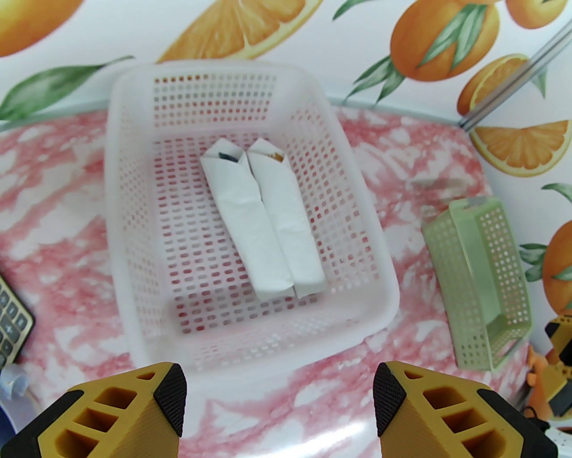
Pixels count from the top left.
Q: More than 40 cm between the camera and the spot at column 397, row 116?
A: Yes.
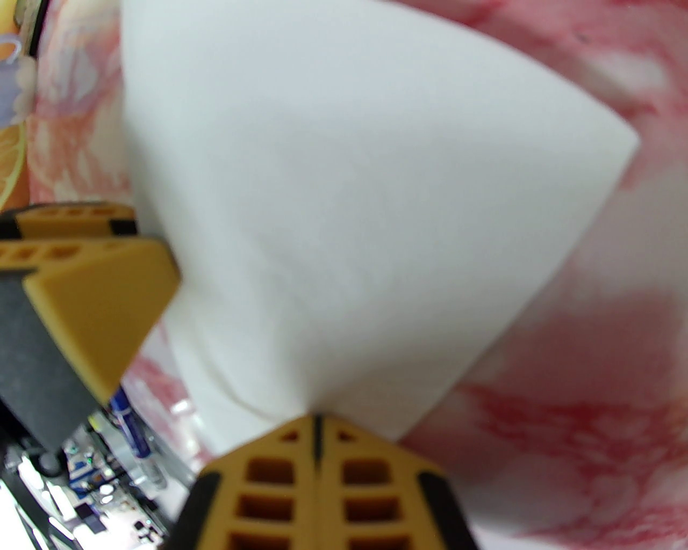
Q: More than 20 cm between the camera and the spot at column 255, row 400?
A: No.
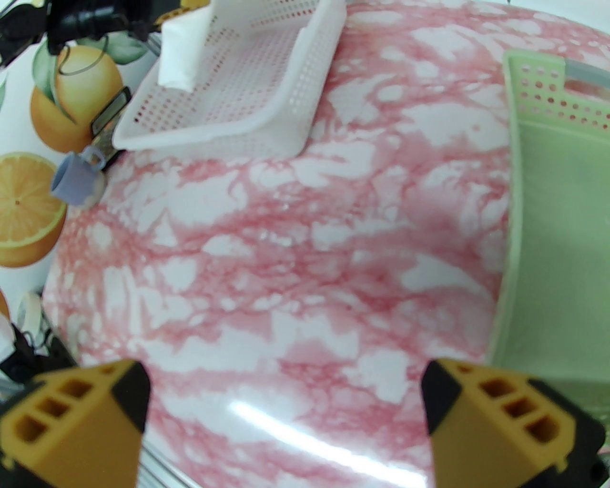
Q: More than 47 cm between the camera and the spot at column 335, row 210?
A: No.
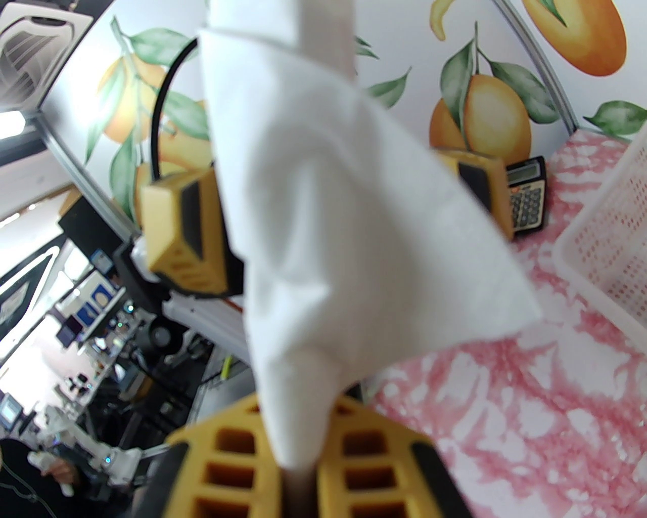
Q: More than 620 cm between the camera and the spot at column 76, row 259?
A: No.
